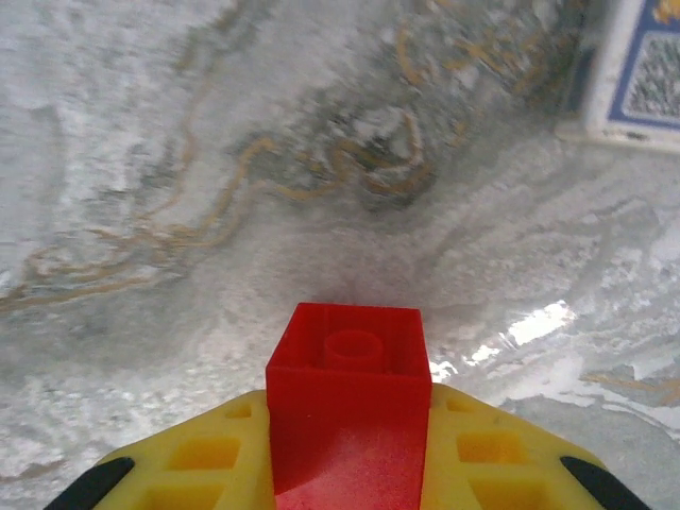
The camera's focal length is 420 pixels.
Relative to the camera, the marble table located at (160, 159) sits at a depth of one hundred eight millimetres.
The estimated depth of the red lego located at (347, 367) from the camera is eighty-six millimetres.
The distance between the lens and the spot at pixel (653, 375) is one hundred nine millimetres.
